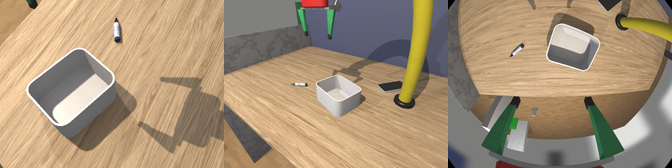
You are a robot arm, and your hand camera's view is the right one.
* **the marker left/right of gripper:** left
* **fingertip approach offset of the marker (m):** 0.269
